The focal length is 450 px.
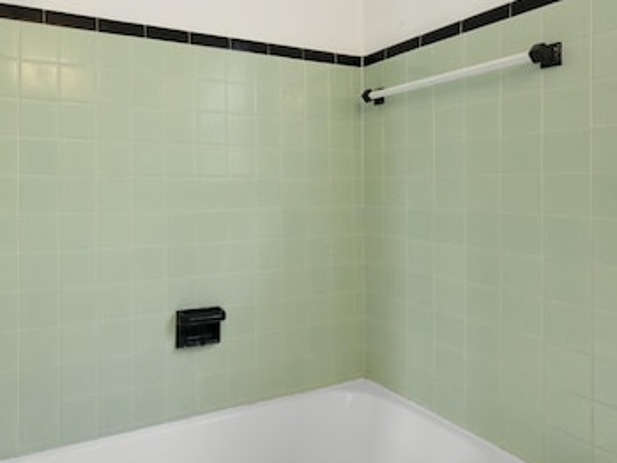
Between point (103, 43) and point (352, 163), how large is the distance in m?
1.06

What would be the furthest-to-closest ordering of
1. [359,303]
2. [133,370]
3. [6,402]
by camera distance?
1. [359,303]
2. [133,370]
3. [6,402]

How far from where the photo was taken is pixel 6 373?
3.92 ft

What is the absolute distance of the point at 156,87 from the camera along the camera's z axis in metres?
1.37

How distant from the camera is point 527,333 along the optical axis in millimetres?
1438

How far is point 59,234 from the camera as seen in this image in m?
1.24

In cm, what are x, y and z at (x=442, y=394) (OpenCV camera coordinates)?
(41, 52, 169)

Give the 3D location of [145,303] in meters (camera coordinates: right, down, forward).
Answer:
(-0.54, 0.23, 1.43)

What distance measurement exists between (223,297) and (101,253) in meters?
0.46

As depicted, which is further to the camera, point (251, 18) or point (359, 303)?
point (359, 303)

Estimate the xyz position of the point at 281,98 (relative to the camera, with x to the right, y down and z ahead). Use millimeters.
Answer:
(-110, -509, 1665)

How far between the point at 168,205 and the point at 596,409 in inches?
49.2

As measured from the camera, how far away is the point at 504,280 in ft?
4.82

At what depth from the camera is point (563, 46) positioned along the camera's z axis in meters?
1.27

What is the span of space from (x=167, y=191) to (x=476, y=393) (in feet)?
3.77

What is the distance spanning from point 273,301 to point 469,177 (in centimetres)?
78

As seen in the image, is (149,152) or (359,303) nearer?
(149,152)

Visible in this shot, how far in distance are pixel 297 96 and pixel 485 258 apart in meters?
0.83

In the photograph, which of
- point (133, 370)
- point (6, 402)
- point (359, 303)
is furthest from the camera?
point (359, 303)

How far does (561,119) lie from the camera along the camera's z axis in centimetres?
129

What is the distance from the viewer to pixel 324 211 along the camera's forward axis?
5.97 feet

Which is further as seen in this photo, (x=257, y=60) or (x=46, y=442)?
(x=257, y=60)

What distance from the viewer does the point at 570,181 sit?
1.30 metres
